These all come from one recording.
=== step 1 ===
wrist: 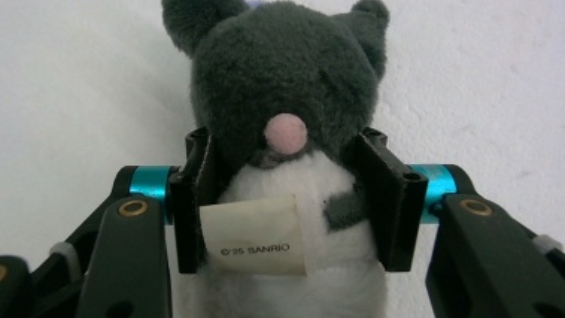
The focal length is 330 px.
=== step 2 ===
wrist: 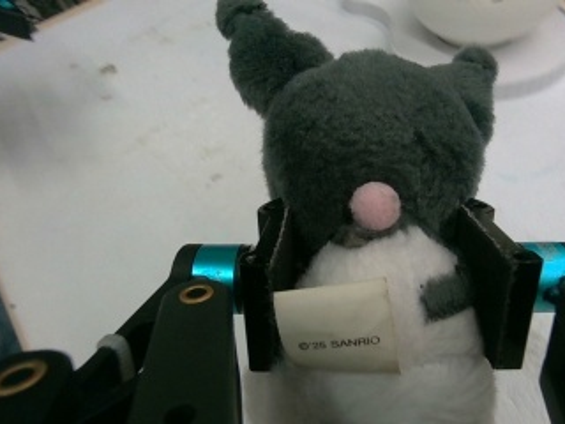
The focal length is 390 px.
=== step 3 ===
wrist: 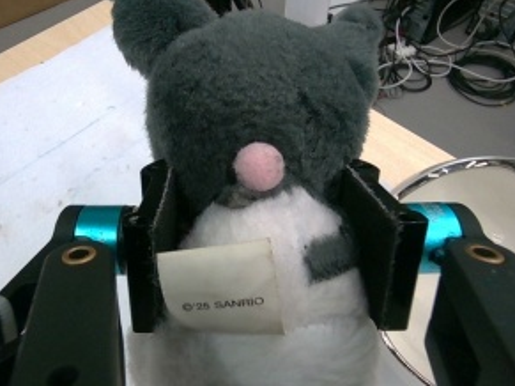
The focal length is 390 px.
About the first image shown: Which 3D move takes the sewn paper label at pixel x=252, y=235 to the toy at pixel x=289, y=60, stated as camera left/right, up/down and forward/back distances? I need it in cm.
Right by 0.9 centimetres; up by 3.9 centimetres; forward by 1.0 centimetres.
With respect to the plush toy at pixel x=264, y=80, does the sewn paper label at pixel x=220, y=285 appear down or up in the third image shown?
Down.
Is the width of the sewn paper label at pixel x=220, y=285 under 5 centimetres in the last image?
Yep.
